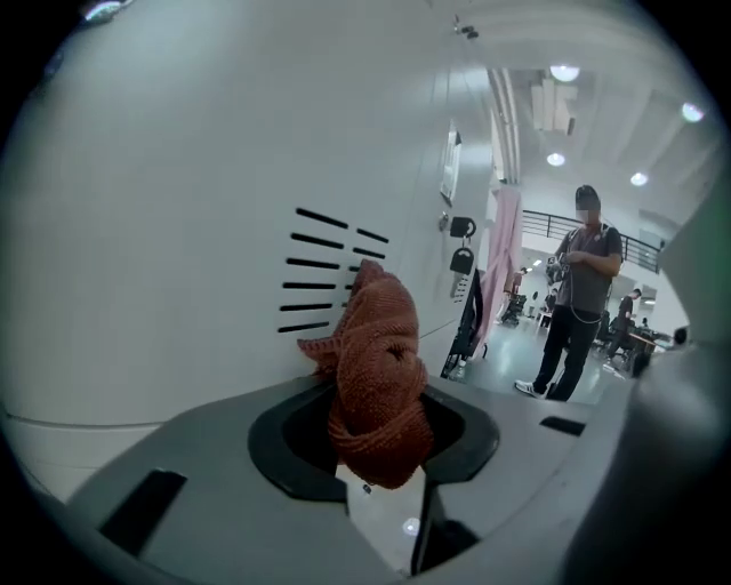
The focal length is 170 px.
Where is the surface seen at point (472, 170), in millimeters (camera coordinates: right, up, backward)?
(163, 188, -212)

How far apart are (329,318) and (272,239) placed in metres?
0.052

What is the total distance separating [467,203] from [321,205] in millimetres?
244

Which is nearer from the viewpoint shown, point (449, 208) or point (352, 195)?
point (352, 195)

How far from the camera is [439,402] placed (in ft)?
0.228

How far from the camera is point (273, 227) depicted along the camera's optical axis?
0.203ft

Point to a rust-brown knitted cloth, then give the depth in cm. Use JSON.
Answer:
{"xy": [377, 371], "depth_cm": 7.6}

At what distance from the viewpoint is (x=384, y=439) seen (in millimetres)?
67

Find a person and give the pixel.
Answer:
[583,298]

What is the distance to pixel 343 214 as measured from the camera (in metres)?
0.083

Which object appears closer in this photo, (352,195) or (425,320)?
(352,195)

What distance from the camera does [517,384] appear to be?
3.359ft

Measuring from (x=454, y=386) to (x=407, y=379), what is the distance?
3.0 cm

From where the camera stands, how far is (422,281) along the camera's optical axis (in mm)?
169

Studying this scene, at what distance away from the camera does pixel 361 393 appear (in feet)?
0.247

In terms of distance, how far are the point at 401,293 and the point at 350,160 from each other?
0.252 feet

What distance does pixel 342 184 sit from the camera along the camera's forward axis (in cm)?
7.8

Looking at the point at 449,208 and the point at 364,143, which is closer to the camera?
the point at 364,143

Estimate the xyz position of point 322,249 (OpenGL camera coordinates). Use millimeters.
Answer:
(-22, 20, -81)
